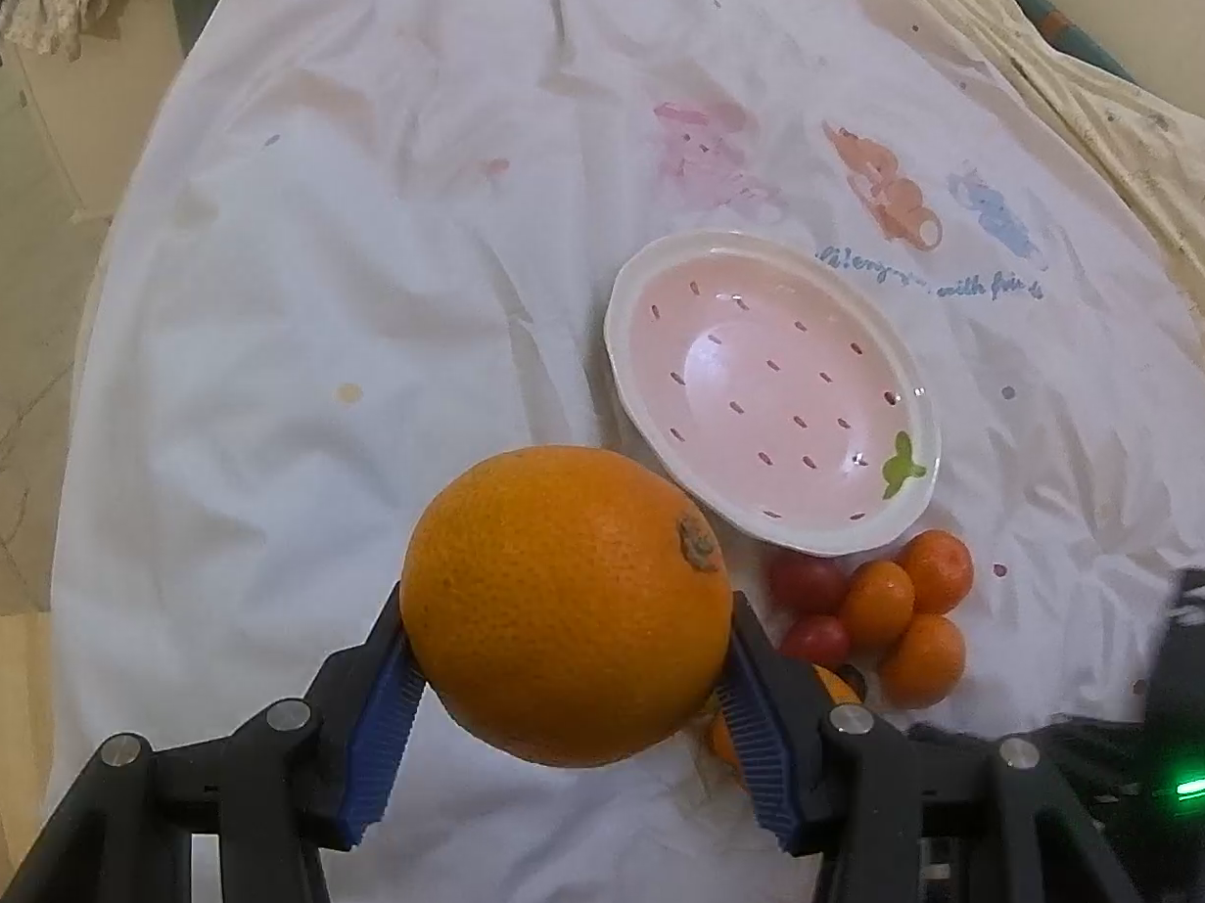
[request] After a vertical flip (top swapped with bottom), which half of the image would the red tomato at (x=811, y=586) be in, right or left?
[reply] right
[request] If objects are stored in an array ordered by image column, with index 0 at the left, which gets the last index: the large orange at (x=567, y=599) or the red tomato at (x=811, y=586)?
[reply] the red tomato
[request] Were both items moved onto the same ray from the camera without changing their distances, which would be the occluded one, the red tomato at (x=811, y=586) or the large orange at (x=567, y=599)?
[reply] the red tomato
